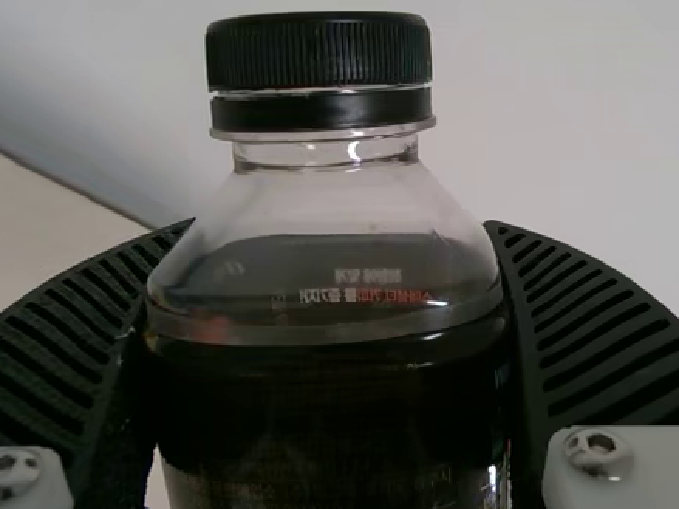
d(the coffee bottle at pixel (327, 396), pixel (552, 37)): 44 centimetres
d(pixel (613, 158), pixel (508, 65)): 17 centimetres
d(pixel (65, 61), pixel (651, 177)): 54 centimetres
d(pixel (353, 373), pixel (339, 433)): 1 centimetre
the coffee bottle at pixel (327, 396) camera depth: 8 centimetres
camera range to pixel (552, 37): 45 centimetres
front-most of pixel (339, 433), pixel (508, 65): Pixel (339, 433)
